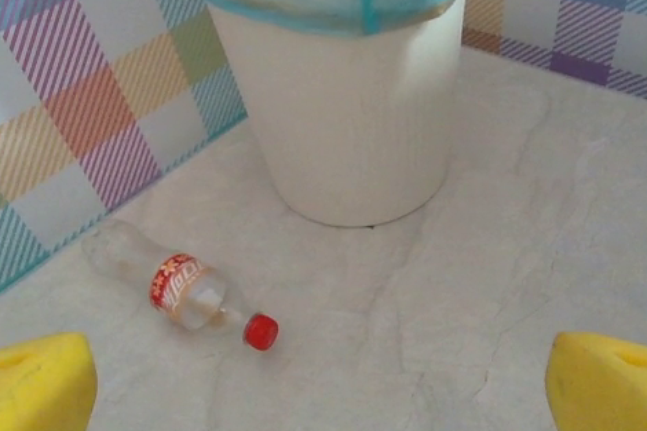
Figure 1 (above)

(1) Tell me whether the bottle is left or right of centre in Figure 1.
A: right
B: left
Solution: B
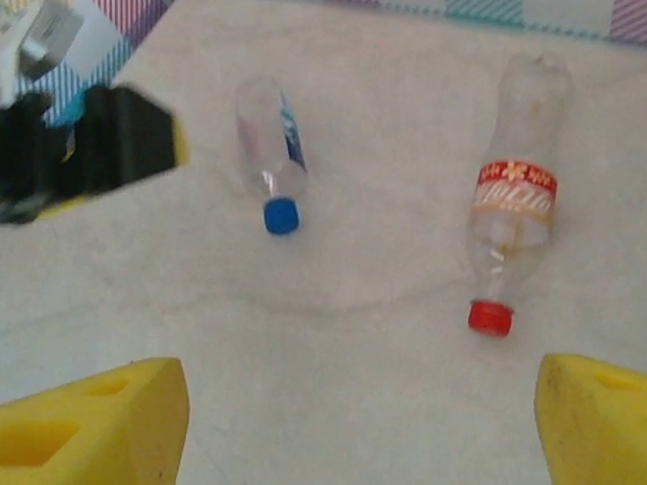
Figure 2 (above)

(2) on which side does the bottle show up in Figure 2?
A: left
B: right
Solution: B
